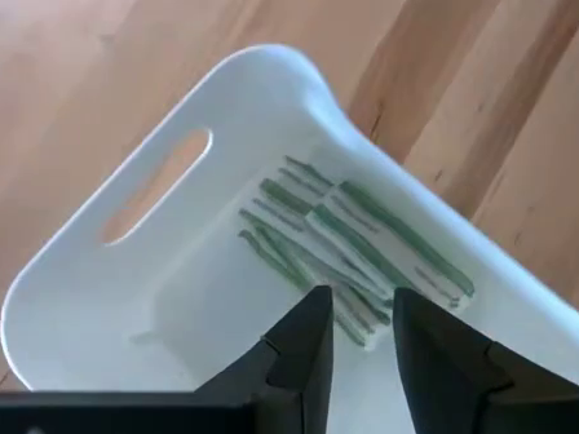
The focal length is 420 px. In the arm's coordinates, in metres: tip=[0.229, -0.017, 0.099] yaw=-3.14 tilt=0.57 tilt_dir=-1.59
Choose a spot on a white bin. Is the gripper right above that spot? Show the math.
White bin: at (135, 314)
Going straight down, the gripper lands at: (350, 318)
Offset right in the image ≈ -0.105 m
Offset up in the image ≈ 0.002 m
Image right, in the arm's axes = (cos(yaw), sin(yaw)) = (cos(-3.14), sin(-3.14)) = (-1.000, -0.002)
Image up, in the arm's axes = (-sin(yaw), cos(yaw)) = (0.002, -1.000)
Move = offset right × image right + offset up × image up = -0.105 × (-1.000, -0.002) + 0.002 × (0.002, -1.000) = (0.105, -0.002) m
Target = tip + move = (0.229, -0.017) + (0.105, -0.002) = (0.334, -0.019) m
Length of the move = √(0.105² + (-0.002)²) = 0.105 m
Lined up (within 0.02 m)? 0.105 ≥ 0.02, so no
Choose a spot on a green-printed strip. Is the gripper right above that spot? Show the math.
Green-printed strip: at (356, 193)
Going straight down, the gripper lands at: (350, 318)
Offset right in the image ≈ 0.002 m
Offset up in the image ≈ 0.058 m
Image right, in the arm's axes = (cos(yaw), sin(yaw)) = (cos(-3.14), sin(-3.14)) = (-1.000, -0.002)
Image up, in the arm's axes = (-sin(yaw), cos(yaw)) = (0.002, -1.000)
Move = offset right × image right + offset up × image up = 0.002 × (-1.000, -0.002) + 0.058 × (0.002, -1.000) = (-0.002, -0.058) m
Target = tip + move = (0.229, -0.017) + (-0.002, -0.058) = (0.227, -0.075) m
Length of the move = √((-0.002)² + (-0.058)²) = 0.058 m
Lined up (within 0.02 m)? 0.058 ≥ 0.02, so no
